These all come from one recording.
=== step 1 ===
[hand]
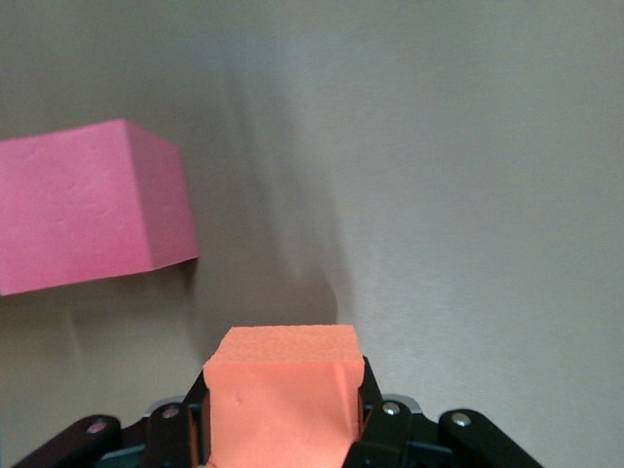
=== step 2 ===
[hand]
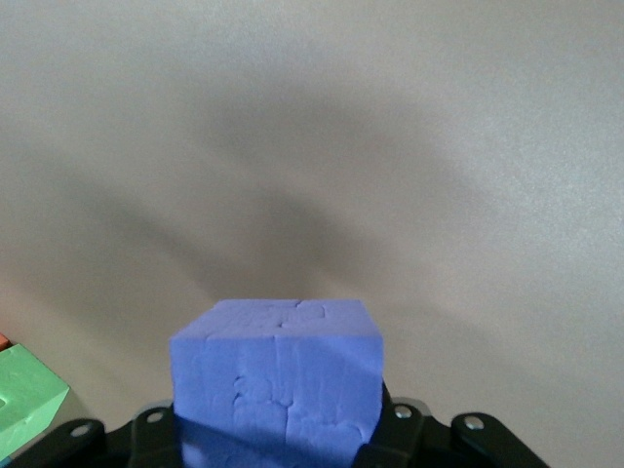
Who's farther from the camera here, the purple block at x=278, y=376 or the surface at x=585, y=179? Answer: the surface at x=585, y=179
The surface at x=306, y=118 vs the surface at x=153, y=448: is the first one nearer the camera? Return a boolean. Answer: false
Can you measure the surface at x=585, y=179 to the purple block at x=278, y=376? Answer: 18.4cm
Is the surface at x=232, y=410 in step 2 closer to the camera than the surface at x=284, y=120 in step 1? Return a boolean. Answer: true
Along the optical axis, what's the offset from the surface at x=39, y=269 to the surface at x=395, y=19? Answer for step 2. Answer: -10.6cm
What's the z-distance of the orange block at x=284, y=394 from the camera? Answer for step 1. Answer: 12.3cm
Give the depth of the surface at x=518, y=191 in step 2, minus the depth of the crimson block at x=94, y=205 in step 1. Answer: 5.6cm
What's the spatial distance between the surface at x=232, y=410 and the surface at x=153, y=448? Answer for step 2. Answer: 2.1cm
